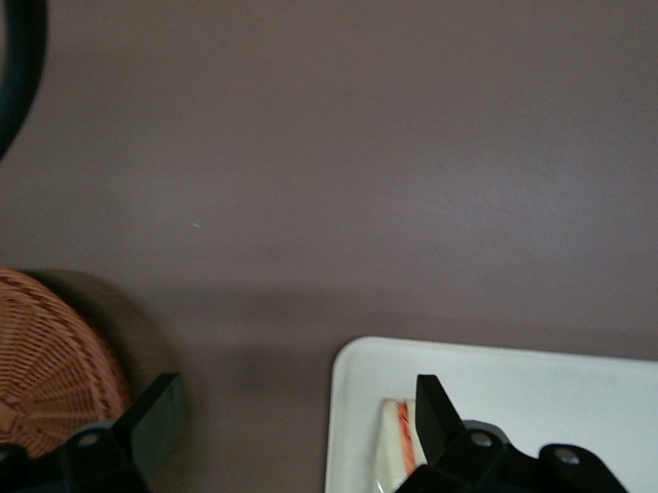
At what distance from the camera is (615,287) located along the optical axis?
325mm

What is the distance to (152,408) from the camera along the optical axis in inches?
4.84

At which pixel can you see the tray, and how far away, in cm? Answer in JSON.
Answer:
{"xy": [536, 390], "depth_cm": 33.2}

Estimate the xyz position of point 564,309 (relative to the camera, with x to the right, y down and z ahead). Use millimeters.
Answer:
(194, 48, 330)

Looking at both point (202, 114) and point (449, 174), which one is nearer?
point (449, 174)

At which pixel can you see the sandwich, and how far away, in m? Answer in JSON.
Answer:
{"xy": [397, 453], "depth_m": 0.323}

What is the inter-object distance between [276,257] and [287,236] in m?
0.021

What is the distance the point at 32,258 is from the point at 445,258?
39.2 cm

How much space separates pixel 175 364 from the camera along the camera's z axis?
0.371 m

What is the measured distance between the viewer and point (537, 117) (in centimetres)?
33.1

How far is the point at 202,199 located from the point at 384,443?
269mm

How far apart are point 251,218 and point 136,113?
150 millimetres

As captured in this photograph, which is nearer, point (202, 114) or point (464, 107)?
point (464, 107)

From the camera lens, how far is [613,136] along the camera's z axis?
1.064 feet

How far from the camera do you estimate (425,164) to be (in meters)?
0.342

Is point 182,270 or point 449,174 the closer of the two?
point 449,174

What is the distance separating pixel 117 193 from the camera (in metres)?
0.375

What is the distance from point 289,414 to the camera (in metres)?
0.359

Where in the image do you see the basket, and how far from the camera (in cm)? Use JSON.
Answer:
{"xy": [50, 359], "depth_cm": 36.7}

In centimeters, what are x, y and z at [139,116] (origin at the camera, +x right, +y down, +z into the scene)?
(-18.1, -12.7, 37.2)
